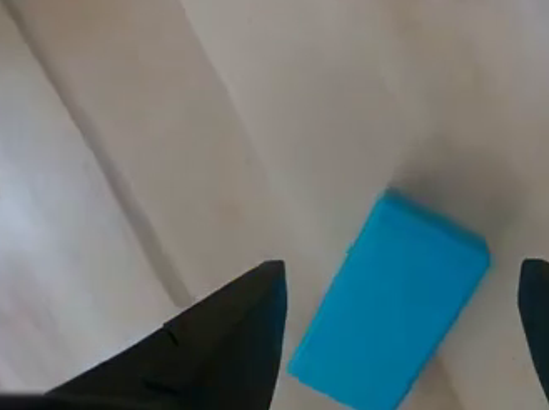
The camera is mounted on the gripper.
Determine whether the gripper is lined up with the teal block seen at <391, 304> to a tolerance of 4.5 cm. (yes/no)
Yes
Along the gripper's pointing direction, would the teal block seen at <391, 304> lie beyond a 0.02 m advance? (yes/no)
Yes
